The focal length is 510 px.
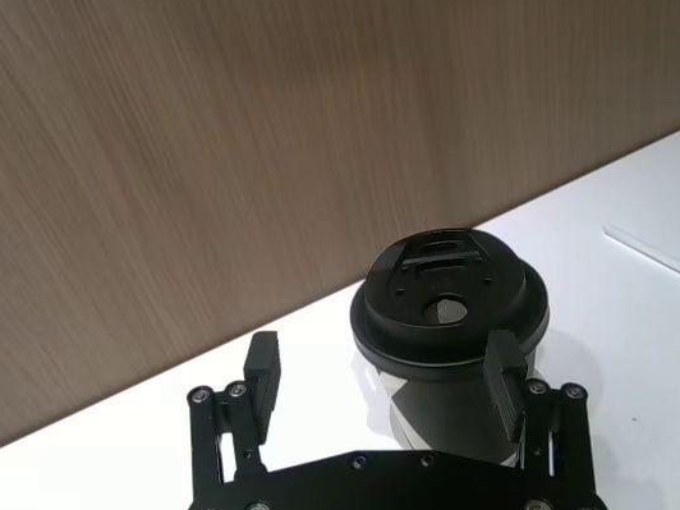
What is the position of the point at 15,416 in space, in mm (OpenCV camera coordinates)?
(-224, 112, 359)

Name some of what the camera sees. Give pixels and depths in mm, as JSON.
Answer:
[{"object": "cup", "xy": [449, 306], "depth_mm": 210}]

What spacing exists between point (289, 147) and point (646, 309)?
0.849ft

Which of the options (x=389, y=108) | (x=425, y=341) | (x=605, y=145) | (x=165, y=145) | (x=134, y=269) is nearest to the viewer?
(x=425, y=341)

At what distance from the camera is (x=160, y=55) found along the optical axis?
0.30 meters

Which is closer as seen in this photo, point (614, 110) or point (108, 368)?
point (108, 368)

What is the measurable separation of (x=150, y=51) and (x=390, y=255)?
0.19 metres

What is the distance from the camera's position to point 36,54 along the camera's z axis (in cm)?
28.0

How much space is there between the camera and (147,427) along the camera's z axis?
343 millimetres

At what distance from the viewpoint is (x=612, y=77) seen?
1.500ft

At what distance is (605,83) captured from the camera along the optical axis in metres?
0.46

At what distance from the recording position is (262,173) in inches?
14.19

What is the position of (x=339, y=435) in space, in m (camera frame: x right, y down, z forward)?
(0.000, 0.108, 0.304)

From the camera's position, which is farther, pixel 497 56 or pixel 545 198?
pixel 545 198

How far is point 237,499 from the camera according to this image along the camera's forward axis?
0.377 ft

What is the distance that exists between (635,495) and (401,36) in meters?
0.31

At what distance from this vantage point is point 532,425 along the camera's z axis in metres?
0.14

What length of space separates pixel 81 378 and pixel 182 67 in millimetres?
229
